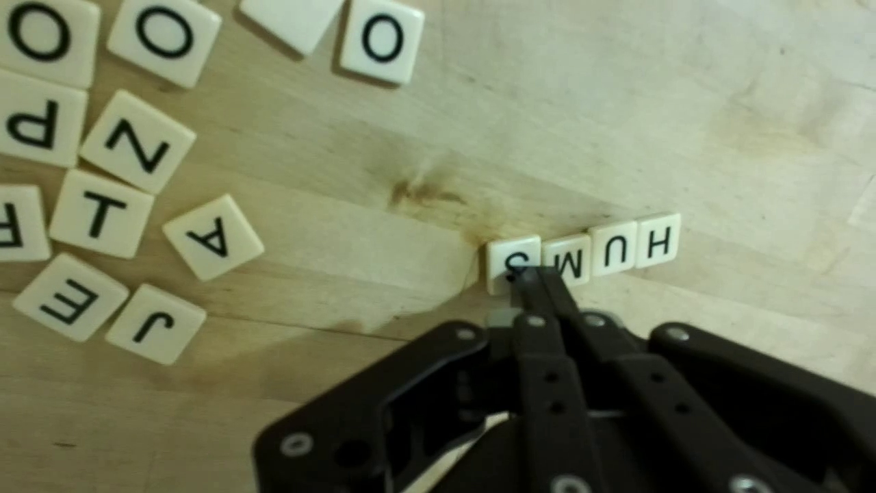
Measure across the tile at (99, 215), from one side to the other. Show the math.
Real size: about 1.8 cm
Edge pixels: (89, 249), (111, 181)
Size in the image = sqrt((111 - 89)^2 + (249 - 181)^2) = 71 px
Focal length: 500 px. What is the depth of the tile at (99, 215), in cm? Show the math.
Distance from the camera = focal length * real size / size in the image = 500 * 1.8 / 71 = 12.7 cm
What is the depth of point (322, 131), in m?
0.135
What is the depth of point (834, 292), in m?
0.233
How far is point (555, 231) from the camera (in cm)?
17.1
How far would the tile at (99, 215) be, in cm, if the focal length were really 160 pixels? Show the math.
Distance from the camera = focal length * real size / size in the image = 160 * 1.8 / 71 = 4.1 cm
